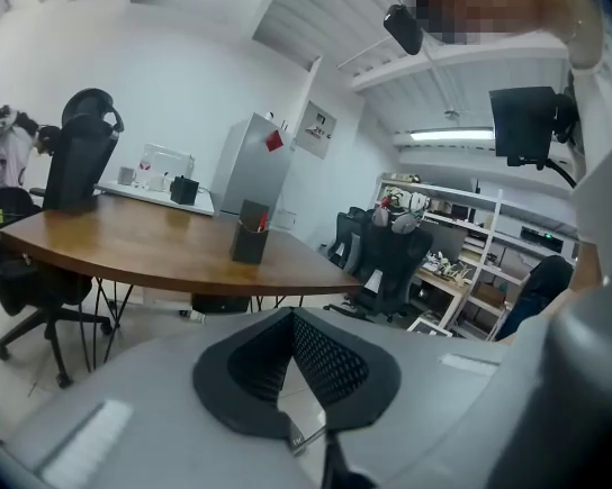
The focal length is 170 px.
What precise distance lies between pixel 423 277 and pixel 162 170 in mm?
2166

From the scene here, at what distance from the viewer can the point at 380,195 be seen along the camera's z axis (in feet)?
10.21

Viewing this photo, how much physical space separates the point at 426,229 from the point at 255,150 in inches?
89.43

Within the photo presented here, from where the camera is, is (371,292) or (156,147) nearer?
(156,147)

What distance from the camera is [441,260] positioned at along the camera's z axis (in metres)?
1.82

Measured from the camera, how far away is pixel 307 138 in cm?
183.6

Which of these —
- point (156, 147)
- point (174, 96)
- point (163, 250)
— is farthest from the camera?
point (174, 96)

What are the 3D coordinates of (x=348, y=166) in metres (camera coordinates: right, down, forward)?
(0.695, -1.235, 2.532)

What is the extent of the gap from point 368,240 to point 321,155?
1.39 m

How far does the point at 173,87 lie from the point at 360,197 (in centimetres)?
312.7

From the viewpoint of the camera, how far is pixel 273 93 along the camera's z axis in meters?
1.56

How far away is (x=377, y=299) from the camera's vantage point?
1189mm

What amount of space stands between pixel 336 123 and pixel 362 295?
2.14 metres

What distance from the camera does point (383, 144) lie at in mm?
2843

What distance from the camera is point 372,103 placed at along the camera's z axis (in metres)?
2.24

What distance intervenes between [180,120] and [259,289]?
6.393ft

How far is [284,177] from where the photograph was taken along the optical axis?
5.000 ft

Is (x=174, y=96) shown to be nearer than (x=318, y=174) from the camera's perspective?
Yes

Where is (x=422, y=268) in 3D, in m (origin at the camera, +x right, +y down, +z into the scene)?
(1.178, 0.258, 1.567)

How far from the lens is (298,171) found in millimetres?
1948

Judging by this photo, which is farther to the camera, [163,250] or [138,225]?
[138,225]

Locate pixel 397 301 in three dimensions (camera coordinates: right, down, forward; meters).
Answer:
(0.697, 0.445, 1.209)

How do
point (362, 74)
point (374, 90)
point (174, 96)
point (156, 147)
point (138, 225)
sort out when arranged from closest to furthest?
point (138, 225) < point (156, 147) < point (174, 96) < point (362, 74) < point (374, 90)
